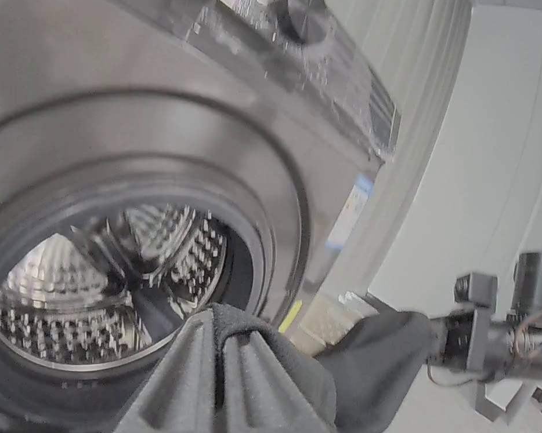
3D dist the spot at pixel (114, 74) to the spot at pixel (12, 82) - 2.4 in
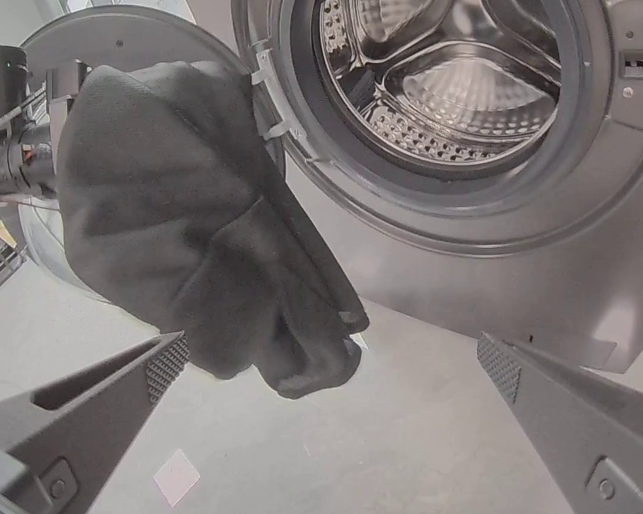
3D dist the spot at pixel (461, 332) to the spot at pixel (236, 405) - 17.4 in
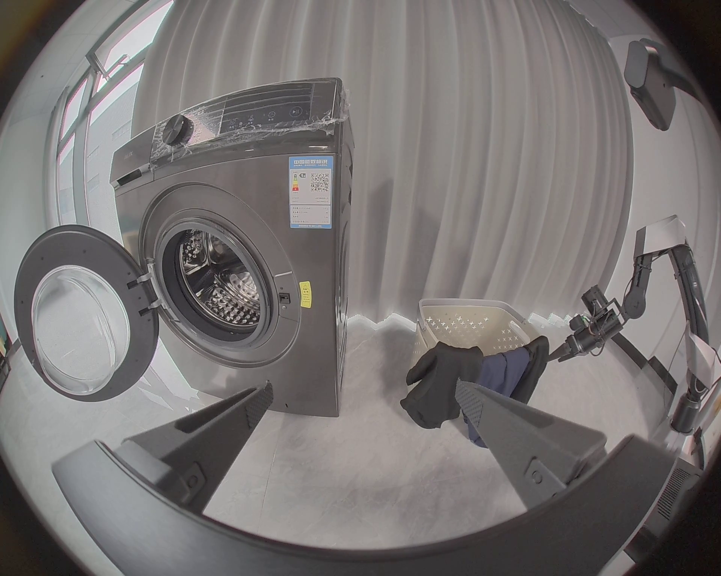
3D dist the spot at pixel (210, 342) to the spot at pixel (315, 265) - 15.0 in
